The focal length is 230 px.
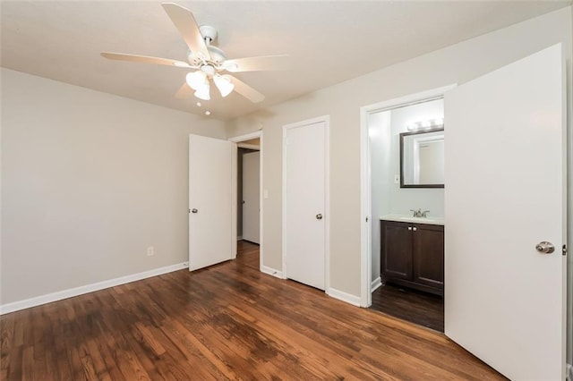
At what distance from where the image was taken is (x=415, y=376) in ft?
5.00

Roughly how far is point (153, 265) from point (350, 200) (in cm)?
293

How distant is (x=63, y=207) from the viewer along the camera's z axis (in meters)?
2.64

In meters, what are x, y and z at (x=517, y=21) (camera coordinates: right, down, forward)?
(1.66, -1.22, 1.65)

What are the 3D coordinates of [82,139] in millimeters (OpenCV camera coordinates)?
(-2456, -610, 2771)

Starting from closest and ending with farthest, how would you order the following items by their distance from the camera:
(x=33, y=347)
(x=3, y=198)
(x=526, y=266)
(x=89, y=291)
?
(x=526, y=266) → (x=33, y=347) → (x=3, y=198) → (x=89, y=291)

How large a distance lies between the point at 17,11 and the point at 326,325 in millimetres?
3334

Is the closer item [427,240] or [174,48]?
[174,48]

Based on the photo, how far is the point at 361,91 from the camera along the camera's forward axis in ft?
8.09

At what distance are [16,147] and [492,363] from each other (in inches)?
181

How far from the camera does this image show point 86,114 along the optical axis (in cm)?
279

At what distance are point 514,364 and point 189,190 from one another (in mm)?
3809

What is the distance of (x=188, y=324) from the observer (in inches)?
83.7

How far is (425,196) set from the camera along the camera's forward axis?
3.10 m

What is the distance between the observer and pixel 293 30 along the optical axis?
174 centimetres

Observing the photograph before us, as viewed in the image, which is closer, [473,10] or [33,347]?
[473,10]

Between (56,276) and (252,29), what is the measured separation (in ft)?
10.9

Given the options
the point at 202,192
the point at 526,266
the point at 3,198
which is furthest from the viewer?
the point at 202,192

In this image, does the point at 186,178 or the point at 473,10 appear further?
the point at 186,178

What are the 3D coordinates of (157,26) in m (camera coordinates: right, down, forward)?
(-0.95, -1.21, 1.69)

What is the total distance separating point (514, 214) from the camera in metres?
1.48

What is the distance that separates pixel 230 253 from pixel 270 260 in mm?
1007

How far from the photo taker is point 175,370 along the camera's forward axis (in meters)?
1.58
